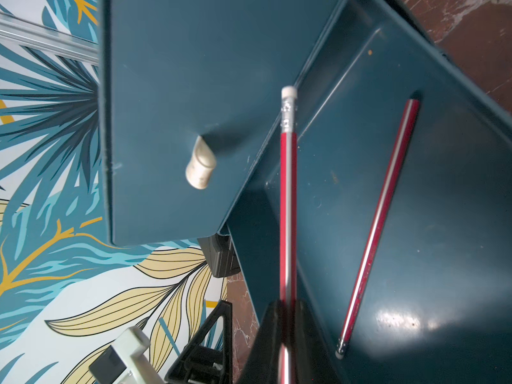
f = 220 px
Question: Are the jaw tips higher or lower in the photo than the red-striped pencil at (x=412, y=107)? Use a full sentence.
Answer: In the photo, the jaw tips appear lower than the red-striped pencil at (x=412, y=107).

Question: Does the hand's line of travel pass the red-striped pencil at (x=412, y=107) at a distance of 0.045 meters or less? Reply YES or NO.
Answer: NO

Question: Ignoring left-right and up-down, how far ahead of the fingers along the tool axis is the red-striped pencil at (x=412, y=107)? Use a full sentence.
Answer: The along-axis distance from the fingertips to the red-striped pencil at (x=412, y=107) works out to 7.3 centimeters.

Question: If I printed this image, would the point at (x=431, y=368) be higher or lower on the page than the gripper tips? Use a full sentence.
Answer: The point at (x=431, y=368) is lower in the image.

